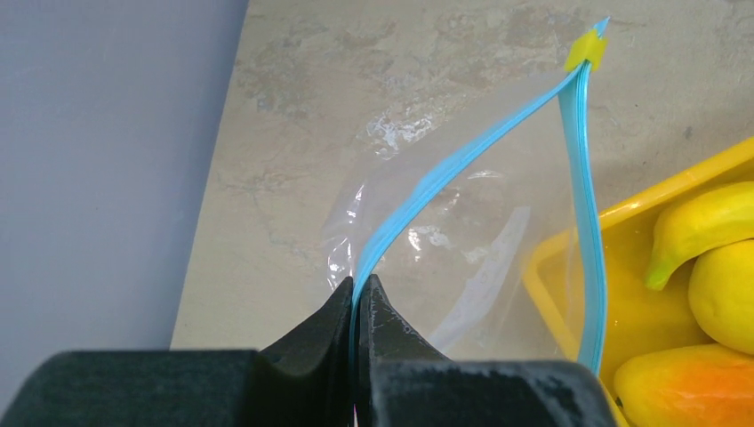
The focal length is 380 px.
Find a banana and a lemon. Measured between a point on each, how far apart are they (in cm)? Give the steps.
Banana: pixel (705, 222), depth ≈ 23.5 cm
Lemon: pixel (721, 284), depth ≈ 23.0 cm
Offset in the image plane ≈ 3.8 cm
Depth offset = 23.5 - 23.0 = 0.5 cm
Distance = √(offset in the image plane² + depth offset²) = √(3.8² + 0.5²) = 3.8 cm
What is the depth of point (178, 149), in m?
0.447
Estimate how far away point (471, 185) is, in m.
0.355
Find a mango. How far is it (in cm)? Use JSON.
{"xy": [684, 387], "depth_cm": 23.6}
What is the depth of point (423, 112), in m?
0.378
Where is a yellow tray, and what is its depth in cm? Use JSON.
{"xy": [650, 319], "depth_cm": 28.4}
